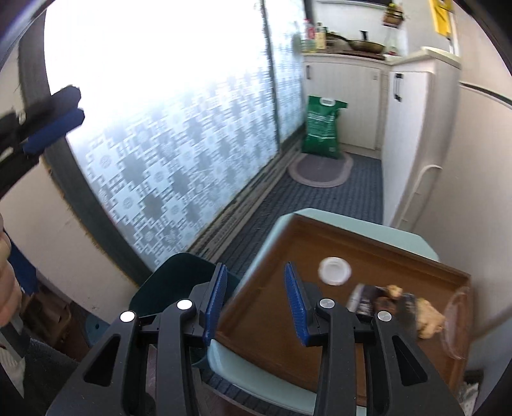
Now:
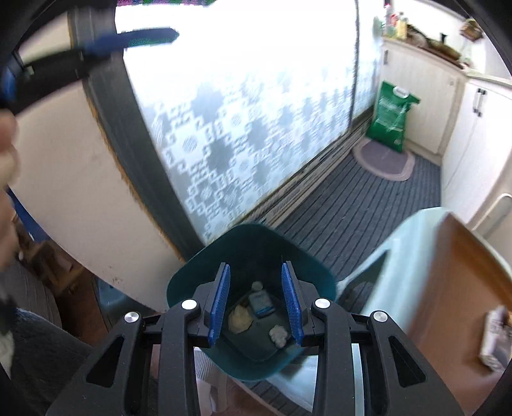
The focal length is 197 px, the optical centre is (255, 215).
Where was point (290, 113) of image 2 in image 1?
[207, 156]
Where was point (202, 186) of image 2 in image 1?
[144, 231]
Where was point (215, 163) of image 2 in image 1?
[150, 213]
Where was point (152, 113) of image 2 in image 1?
[98, 186]
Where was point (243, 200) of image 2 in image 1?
[182, 237]
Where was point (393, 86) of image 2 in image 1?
[319, 98]
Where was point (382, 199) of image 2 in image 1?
[318, 207]
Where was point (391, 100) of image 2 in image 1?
[319, 111]
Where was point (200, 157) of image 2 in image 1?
[137, 210]
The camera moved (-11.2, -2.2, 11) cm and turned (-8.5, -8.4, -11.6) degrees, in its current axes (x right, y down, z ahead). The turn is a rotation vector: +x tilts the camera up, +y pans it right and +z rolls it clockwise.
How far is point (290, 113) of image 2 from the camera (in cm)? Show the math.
Match in image 1: (207, 156)
Lens distortion: too large to triangulate
Depth by eye ≈ 47.0 cm
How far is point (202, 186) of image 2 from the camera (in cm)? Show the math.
Match in image 1: (144, 231)
Lens distortion: too large to triangulate
Depth by eye ≈ 38.5 cm
